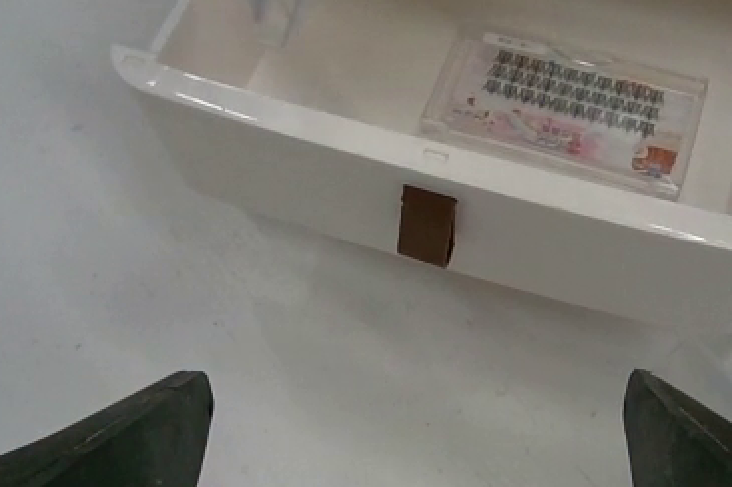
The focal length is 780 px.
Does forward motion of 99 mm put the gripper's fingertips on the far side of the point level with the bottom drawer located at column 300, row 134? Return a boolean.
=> false
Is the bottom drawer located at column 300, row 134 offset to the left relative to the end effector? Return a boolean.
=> true
